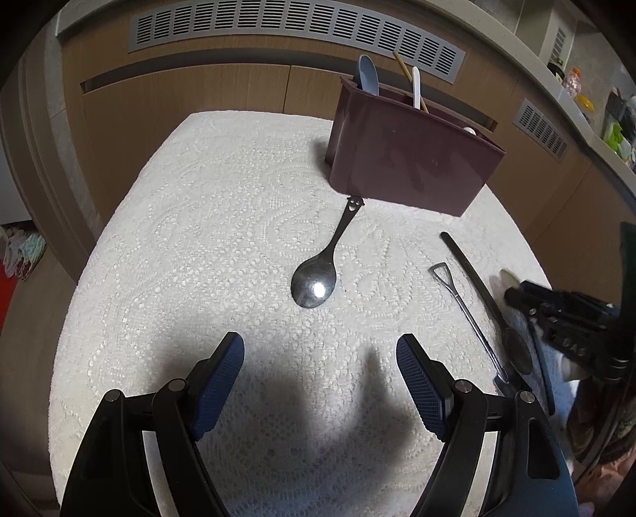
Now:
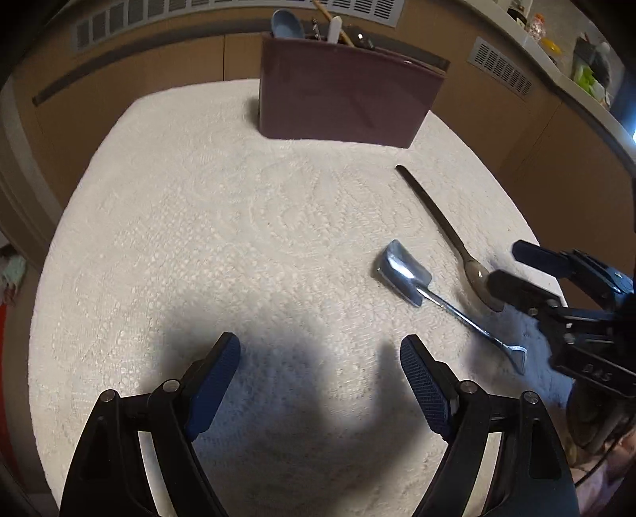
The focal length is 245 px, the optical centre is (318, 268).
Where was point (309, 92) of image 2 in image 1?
[387, 154]
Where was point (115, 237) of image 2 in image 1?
[174, 271]
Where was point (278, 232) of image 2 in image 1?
[354, 300]
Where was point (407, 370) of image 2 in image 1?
on the gripper
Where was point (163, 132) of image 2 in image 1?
[226, 160]
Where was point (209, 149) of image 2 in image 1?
[278, 193]
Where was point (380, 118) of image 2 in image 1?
[443, 187]
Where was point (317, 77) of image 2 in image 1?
[396, 140]
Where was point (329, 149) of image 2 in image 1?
[394, 213]
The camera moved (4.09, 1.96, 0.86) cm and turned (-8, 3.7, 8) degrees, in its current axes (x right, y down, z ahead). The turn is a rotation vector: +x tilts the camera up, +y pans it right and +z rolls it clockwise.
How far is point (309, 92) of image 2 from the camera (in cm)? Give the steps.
Same point in image 1: (387, 154)
Lens distortion: too large to triangulate
Depth by eye ~ 17.8 cm
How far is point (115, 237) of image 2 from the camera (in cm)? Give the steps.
Same point in image 1: (174, 271)
Lens distortion: too large to triangulate
Depth by eye ~ 13.3 cm
